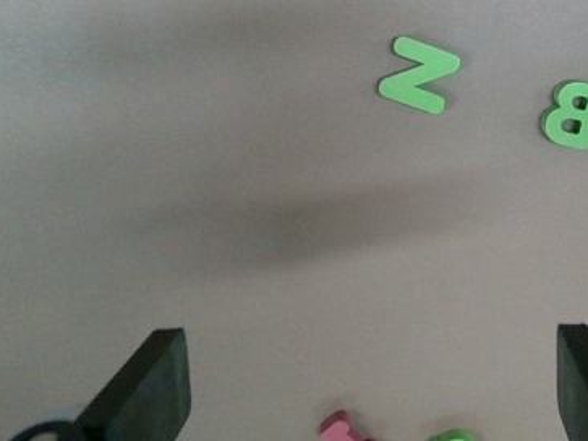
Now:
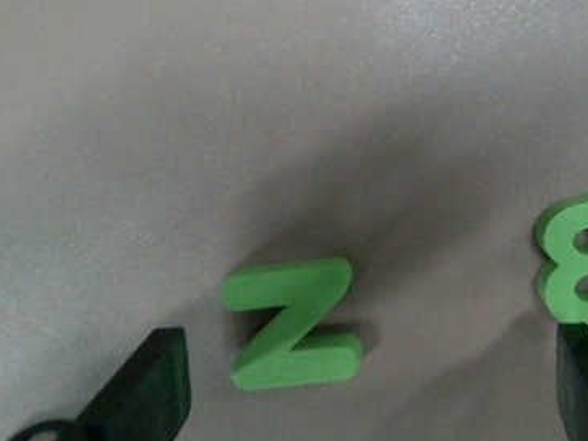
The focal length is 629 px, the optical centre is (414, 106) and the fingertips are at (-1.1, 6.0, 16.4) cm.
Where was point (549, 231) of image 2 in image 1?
[563, 90]
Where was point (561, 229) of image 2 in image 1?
[569, 91]
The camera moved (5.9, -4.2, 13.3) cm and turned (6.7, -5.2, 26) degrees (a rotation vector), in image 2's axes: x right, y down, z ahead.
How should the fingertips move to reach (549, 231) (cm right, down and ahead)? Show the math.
Match in image 1: (563, 90)
Lens distortion: small
Without the rotation = (563, 90) rotated by (-6.7, 5.2, -26) degrees = (616, 83)
Parallax in y = 83 − 231 = -148 px
Pixels from centre = 83 − 106 = -23 px
Depth = (focal length × move down − pixels from centre × move ahead) ÷ parallax = (629 × (-4.2) − (-23) × 13.3) ÷ (-148) = (-2641.8 − (-305.9)) ÷ (-148) = -2335.9 ÷ (-148) = 15.8 cm
Right of the camera = (x − centre x) × depth ÷ focal length = (549 − 414) × 15.8 ÷ 629 = 3.4 cm
Down from the camera = (y − centre y) × depth ÷ focal length = (231 − 106) × 15.8 ÷ 629 = 3.1 cm
From the fingertips = (right, down, depth) − fingertips = (3.4, 3.1, 15.8) − (-1.1, 6.0, 16.4) = (4.5, -2.9, -0.6) cm
Would closing now pinch that exact spot? no
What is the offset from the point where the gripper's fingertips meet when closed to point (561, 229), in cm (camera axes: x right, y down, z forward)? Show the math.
Match in image 1: (569, 91)
Lens distortion: small
Without the rotation = (569, 91) rotated by (-6.7, 5.2, -26) degrees = (622, 82)
Parallax in y = 82 − 229 = -147 px
Pixels from centre = 82 − 106 = -24 px
Depth = (focal length × move down − pixels from centre × move ahead) ÷ parallax = (629 × (-4.2) − (-24) × 13.3) ÷ (-147) = (-2641.8 − (-319.2)) ÷ (-147) = -2322.6 ÷ (-147) = 15.8 cm
Right of the camera = (x − centre x) × depth ÷ focal length = (561 − 414) × 15.8 ÷ 629 = 3.7 cm
Down from the camera = (y − centre y) × depth ÷ focal length = (229 − 106) × 15.8 ÷ 629 = 3.1 cm
From the fingertips = (right, down, depth) − fingertips = (3.7, 3.1, 15.8) − (-1.1, 6.0, 16.4) = (4.8, -2.9, -0.6) cm
Would closing now pinch that exact spot? no
